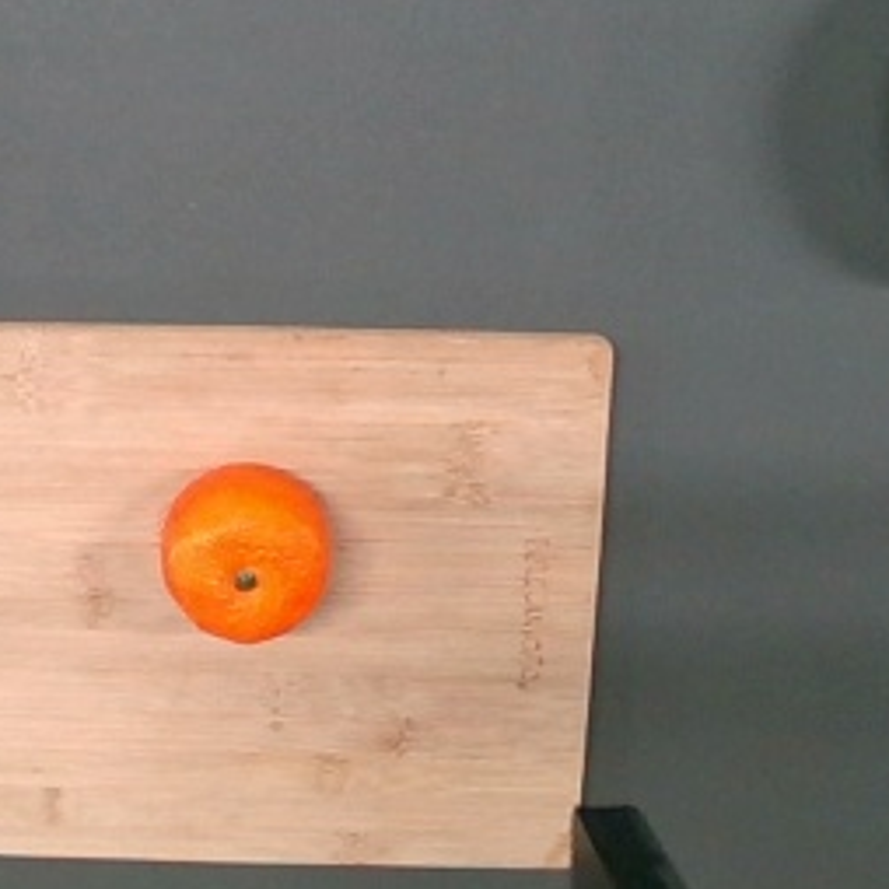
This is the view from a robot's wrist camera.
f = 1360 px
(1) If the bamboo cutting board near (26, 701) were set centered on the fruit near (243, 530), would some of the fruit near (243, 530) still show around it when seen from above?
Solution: no
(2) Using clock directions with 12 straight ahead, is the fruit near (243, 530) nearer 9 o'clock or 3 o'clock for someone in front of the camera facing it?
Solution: 3 o'clock
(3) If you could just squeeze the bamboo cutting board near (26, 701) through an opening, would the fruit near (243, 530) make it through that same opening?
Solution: yes
